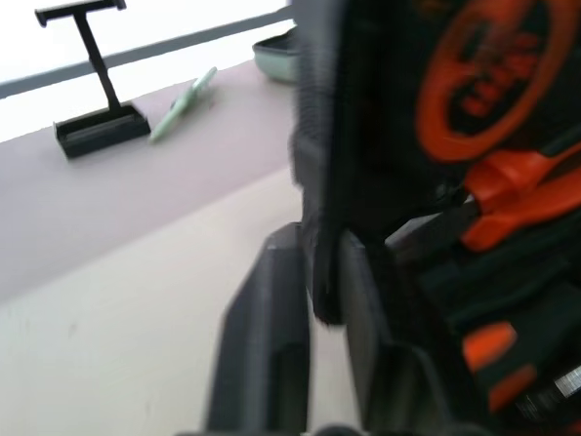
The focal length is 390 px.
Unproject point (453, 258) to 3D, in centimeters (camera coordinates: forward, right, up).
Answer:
(13.1, 5.5, -1.4)

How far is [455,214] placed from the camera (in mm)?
121

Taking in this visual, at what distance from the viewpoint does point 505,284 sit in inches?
5.46

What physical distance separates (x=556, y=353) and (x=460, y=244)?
53 mm

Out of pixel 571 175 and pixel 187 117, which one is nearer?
pixel 571 175

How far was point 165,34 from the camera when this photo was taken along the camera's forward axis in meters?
0.744

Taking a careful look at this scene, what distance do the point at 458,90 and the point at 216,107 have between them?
0.473m

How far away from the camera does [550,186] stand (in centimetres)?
12.7

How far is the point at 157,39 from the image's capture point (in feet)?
2.427

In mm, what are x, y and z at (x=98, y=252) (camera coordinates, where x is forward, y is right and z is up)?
(286, -144, -26)

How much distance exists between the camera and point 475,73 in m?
0.093

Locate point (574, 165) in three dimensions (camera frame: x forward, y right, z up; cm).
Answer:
(12.9, 9.5, 1.8)

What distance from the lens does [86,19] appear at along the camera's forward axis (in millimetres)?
408

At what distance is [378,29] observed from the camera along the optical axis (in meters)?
0.079

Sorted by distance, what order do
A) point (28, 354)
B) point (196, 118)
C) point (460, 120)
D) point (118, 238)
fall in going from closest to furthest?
point (460, 120) → point (28, 354) → point (118, 238) → point (196, 118)

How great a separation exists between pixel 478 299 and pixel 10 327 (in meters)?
0.263

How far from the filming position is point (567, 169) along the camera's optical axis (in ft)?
0.419

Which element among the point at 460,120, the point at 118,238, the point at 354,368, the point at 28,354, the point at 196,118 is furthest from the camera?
the point at 196,118

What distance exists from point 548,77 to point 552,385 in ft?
0.334

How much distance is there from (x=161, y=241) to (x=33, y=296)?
0.091m

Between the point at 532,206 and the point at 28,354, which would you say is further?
the point at 28,354

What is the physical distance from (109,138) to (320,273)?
0.447m
